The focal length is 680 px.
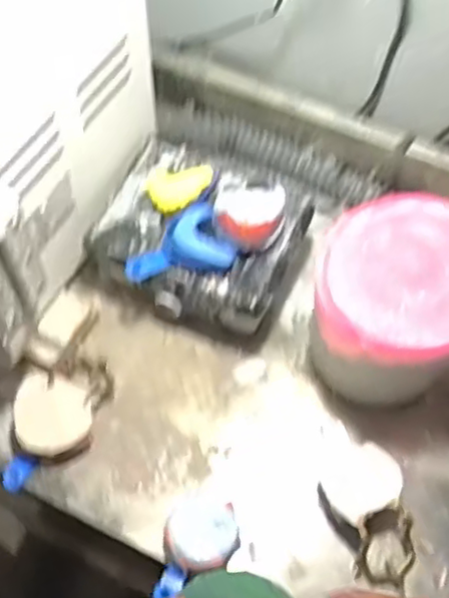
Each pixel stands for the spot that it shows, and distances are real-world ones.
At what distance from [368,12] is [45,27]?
0.300 m

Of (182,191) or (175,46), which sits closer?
(182,191)

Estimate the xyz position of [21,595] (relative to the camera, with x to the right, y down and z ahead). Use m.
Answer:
(-0.442, 0.648, 1.423)

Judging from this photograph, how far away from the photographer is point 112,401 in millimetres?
731

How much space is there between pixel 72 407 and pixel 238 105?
1.318 feet

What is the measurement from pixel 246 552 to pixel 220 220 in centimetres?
33.2

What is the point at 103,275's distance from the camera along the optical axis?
0.797 metres

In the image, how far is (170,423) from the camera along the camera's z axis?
71.8cm

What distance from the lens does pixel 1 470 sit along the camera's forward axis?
0.694 m

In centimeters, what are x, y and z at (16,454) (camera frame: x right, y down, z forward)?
(-21.7, 16.4, 69.8)

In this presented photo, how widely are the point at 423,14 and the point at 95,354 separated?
483 millimetres

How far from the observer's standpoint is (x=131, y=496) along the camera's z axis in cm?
67.7

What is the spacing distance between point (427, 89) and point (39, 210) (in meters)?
0.417

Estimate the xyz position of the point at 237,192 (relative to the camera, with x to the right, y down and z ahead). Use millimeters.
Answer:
(14, -113, 751)

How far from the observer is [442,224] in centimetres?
61.7

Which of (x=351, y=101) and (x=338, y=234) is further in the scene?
(x=351, y=101)

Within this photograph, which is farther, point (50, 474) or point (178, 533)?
point (50, 474)

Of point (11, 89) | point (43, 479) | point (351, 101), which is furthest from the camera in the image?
point (351, 101)

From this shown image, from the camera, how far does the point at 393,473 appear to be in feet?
2.118

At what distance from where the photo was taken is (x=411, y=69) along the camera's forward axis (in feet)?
2.426

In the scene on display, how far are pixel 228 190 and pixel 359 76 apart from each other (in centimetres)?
18.2

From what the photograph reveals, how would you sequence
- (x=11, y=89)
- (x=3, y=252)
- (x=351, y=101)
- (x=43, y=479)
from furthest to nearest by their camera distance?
(x=351, y=101)
(x=43, y=479)
(x=11, y=89)
(x=3, y=252)

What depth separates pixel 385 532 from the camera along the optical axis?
651mm
